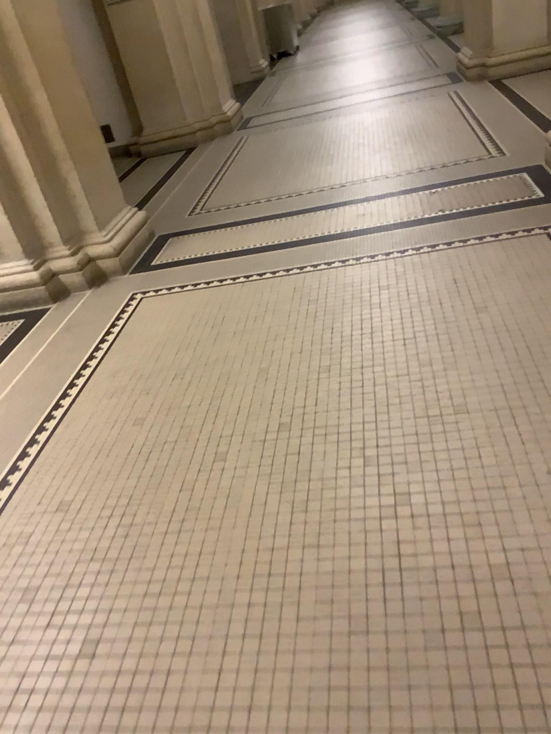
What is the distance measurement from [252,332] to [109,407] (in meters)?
0.75

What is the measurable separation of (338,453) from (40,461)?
1.18 meters

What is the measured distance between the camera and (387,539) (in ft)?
5.42

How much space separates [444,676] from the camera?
1305 mm

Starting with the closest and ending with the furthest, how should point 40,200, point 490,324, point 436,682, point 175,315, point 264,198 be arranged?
point 436,682
point 490,324
point 175,315
point 40,200
point 264,198

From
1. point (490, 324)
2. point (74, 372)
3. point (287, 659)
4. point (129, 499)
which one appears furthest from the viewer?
point (74, 372)

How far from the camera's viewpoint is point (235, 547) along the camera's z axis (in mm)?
1751

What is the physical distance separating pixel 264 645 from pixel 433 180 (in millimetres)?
3528

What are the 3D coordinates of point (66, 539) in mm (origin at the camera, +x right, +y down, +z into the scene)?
(-668, 578, 1938)

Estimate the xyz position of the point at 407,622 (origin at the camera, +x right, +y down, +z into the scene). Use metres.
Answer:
(0.32, 0.62, 1.43)

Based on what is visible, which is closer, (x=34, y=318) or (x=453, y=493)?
(x=453, y=493)

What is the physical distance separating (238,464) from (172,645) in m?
0.66

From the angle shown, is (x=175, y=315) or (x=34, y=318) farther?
(x=34, y=318)

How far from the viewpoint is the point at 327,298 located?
3010 mm

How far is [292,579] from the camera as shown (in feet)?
5.29

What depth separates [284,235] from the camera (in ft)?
12.9

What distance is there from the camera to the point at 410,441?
1.97m

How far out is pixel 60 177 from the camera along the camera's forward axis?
3.68 m

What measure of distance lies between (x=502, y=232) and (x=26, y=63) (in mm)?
2766

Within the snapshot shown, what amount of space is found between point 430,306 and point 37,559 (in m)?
1.86

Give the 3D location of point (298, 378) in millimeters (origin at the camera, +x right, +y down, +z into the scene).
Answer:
(98, 78, 2436)

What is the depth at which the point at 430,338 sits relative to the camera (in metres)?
2.47

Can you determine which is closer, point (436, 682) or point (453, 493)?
point (436, 682)
